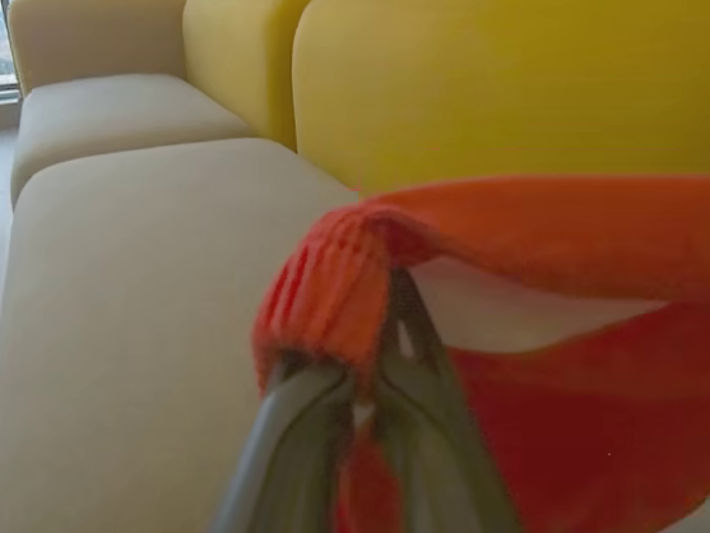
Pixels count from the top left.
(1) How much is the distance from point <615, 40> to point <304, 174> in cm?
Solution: 63.9 centimeters
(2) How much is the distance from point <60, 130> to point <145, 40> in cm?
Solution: 103.0 centimeters
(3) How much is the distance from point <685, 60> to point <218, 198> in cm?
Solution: 69.7 centimeters
